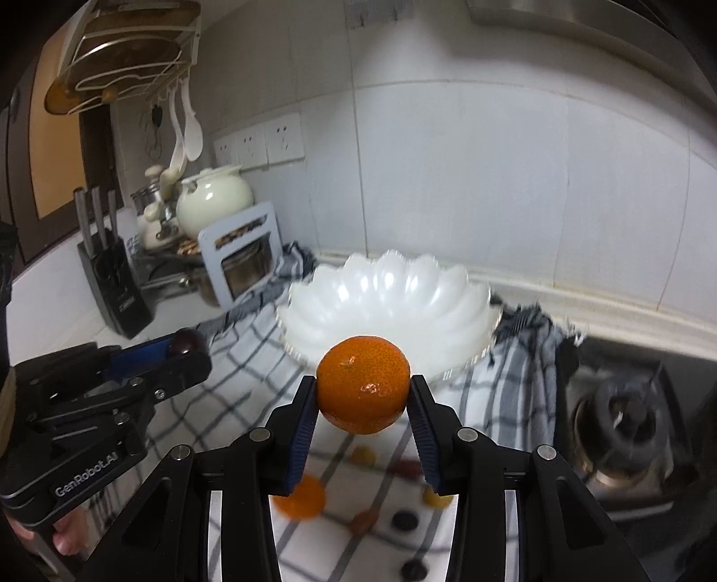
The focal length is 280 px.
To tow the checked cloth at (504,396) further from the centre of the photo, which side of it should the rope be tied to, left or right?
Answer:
Right.
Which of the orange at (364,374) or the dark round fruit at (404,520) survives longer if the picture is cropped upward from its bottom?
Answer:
The orange.
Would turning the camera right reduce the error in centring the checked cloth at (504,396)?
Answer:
Yes.
